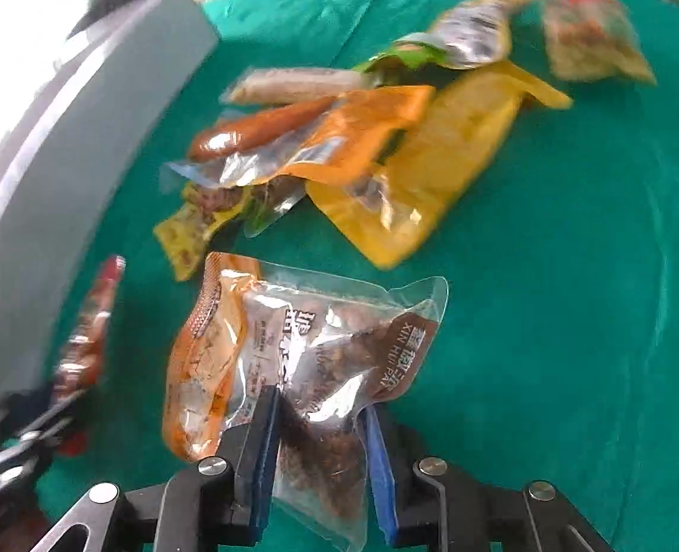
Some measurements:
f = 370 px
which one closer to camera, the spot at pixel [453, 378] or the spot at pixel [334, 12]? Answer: the spot at pixel [453, 378]
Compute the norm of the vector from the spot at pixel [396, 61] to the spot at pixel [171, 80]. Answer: around 9.8 in
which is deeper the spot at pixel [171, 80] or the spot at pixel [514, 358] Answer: the spot at pixel [171, 80]
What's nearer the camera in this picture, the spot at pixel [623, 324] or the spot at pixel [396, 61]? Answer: the spot at pixel [623, 324]
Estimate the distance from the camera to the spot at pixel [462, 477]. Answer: around 2.7 in
